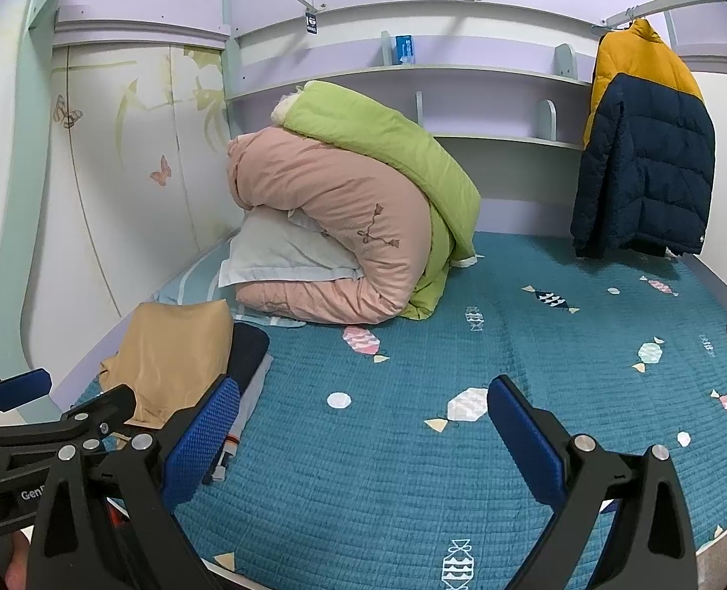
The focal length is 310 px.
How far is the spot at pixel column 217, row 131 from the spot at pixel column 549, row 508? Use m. 1.428 m
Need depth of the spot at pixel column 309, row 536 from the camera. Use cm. 32.2 cm
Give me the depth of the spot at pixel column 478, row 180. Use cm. 106.7 cm
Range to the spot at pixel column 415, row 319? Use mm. 732 mm
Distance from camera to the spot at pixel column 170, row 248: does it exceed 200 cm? No
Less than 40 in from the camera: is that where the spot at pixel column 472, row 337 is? Yes
